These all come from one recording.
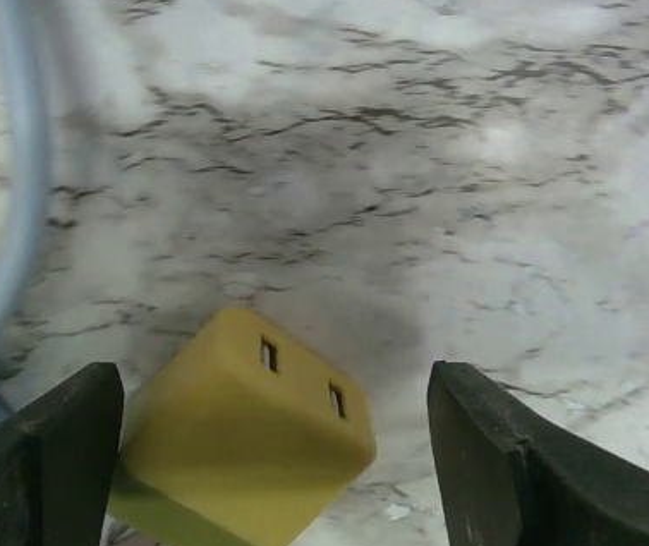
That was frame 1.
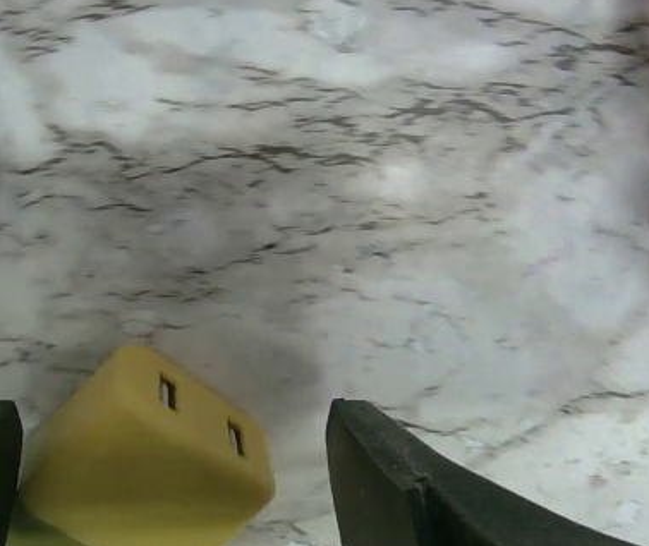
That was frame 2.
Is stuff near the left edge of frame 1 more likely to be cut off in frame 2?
yes

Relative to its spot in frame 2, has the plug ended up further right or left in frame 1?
right

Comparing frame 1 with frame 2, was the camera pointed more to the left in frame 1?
yes

